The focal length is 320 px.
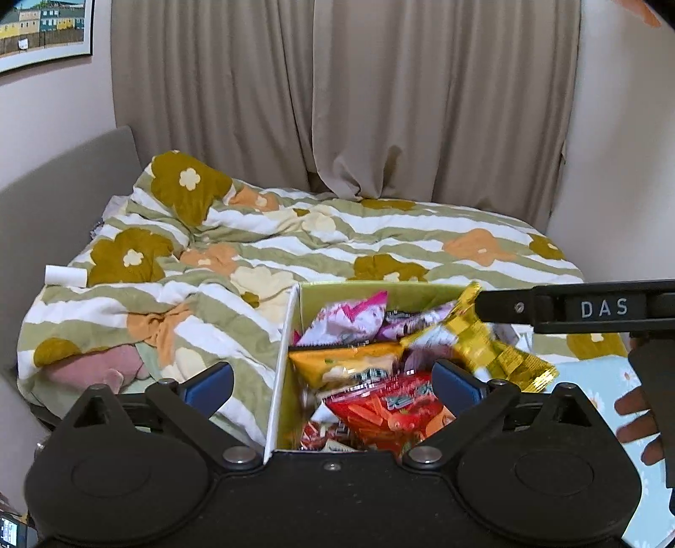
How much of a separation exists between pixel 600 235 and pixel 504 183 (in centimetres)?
51.1

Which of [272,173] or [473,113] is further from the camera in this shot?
[272,173]

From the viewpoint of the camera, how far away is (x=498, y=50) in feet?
2.811

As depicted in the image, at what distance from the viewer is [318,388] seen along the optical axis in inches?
10.44

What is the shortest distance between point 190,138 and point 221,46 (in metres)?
0.455

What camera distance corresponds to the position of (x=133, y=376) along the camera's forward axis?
0.572 meters

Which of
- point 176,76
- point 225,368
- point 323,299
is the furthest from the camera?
point 176,76

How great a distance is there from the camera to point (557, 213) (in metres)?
1.199

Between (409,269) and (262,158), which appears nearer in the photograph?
(409,269)

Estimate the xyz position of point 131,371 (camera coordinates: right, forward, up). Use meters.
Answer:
(-0.446, 0.566, -0.167)

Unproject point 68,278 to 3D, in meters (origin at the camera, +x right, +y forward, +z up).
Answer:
(-0.699, 0.598, 0.043)

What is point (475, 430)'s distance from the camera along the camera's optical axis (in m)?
0.070

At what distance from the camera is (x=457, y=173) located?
49.29 inches

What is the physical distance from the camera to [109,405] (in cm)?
7.1

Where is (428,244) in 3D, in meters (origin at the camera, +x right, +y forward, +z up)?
(0.307, 1.017, 0.168)

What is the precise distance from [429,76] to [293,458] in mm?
1337

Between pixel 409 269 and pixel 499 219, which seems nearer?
pixel 409 269

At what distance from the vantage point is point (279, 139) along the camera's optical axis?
1.217 m

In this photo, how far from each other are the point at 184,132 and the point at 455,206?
4.158 ft

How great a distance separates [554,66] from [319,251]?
1.320 m

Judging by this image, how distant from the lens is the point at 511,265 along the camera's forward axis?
0.944 m

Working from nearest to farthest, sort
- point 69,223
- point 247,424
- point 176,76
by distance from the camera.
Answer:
point 247,424 → point 69,223 → point 176,76

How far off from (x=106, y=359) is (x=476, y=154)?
1.485 metres
